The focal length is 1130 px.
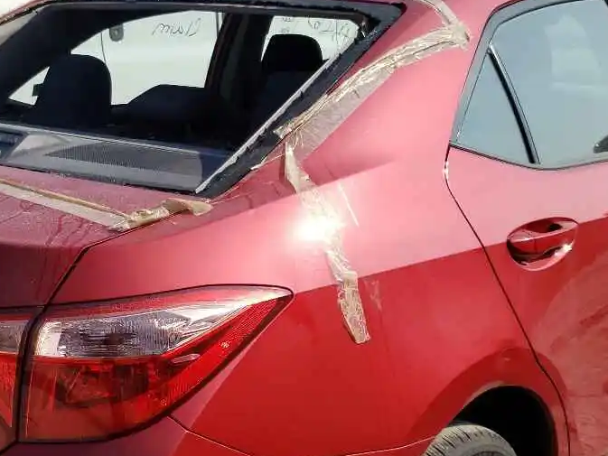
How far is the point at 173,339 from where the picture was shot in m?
1.72

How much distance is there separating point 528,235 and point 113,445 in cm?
112

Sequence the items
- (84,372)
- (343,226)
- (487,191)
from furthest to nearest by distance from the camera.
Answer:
(487,191) → (343,226) → (84,372)

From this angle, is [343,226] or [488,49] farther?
[488,49]

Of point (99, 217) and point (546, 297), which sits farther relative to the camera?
point (546, 297)

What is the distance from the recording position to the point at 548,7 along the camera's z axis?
292 cm

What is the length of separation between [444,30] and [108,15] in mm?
1021

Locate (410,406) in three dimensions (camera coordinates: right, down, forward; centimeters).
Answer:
(19, 33, 205)

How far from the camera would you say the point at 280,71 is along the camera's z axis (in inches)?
123

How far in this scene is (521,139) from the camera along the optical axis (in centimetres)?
260

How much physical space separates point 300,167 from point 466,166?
453 millimetres

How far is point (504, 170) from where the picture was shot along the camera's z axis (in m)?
2.47

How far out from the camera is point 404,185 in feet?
7.17

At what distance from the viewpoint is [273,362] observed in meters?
1.82

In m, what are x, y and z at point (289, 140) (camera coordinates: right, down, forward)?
(-0.03, -0.16, 2.13)

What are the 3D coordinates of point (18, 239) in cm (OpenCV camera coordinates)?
(-45, 2, 177)

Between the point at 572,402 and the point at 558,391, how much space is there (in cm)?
9

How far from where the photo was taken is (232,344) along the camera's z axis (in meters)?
1.78

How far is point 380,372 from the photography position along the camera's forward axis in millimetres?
2002

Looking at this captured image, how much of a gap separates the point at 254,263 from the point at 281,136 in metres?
0.38

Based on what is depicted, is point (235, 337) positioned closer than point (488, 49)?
Yes

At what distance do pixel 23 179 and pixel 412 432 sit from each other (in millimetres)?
867

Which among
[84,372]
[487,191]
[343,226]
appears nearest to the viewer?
[84,372]
